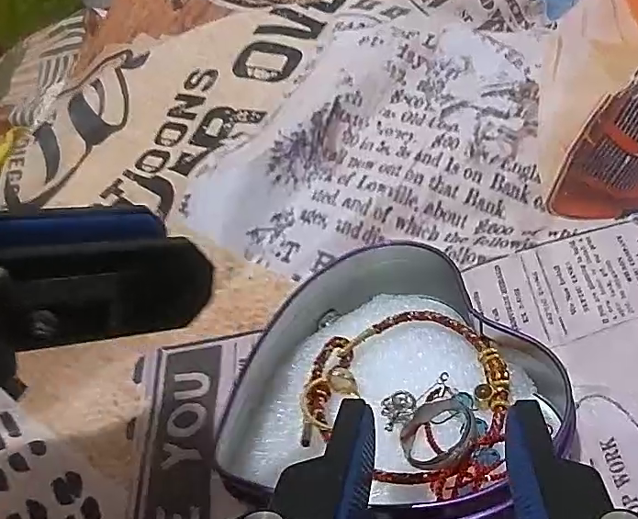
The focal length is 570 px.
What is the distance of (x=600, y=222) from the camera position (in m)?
0.214

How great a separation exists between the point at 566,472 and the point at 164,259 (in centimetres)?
8.4

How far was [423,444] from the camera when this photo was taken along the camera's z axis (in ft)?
0.489

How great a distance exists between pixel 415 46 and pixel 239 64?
10.2 cm

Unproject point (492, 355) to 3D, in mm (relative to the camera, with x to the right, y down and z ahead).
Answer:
(52, 29, 163)

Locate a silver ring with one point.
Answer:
(442, 433)

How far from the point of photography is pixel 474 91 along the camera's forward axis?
0.852 feet

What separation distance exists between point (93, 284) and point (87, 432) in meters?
0.130

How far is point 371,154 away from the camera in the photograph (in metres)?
0.256

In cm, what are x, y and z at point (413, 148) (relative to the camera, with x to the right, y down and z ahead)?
(4.2, -5.0, 25.0)

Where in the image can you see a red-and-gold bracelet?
(414, 327)

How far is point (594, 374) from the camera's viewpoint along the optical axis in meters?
0.167

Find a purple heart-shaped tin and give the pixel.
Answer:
(359,270)

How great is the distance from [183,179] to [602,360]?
19.5 cm

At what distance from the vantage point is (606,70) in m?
0.264

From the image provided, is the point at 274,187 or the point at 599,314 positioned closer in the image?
the point at 599,314

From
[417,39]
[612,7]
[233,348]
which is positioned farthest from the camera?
[612,7]

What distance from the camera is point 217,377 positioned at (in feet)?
0.707

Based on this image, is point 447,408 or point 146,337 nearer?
point 447,408

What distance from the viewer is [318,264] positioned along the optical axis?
240 millimetres
